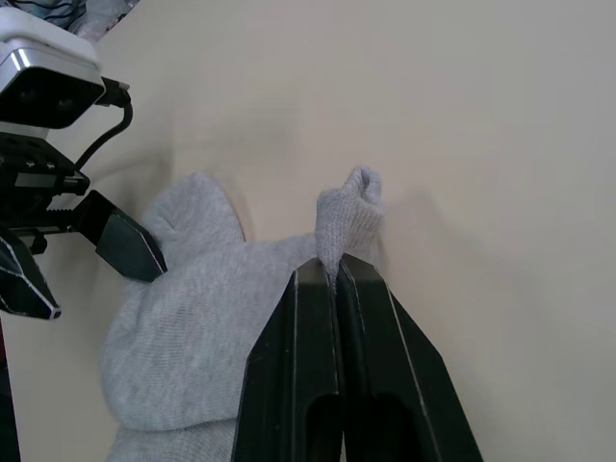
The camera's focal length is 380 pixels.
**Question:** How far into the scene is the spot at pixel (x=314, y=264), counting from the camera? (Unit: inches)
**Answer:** Around 3.5in.

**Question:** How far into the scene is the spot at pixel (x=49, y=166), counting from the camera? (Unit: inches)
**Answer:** Around 8.0in.

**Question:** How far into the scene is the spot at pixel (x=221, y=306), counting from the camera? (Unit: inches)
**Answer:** Around 5.3in.

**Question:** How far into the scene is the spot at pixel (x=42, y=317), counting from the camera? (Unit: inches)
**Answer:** Around 5.3in.

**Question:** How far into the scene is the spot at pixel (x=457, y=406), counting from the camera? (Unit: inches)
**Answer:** Around 2.3in.

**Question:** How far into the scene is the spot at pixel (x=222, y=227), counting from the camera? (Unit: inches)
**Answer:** Around 6.9in.

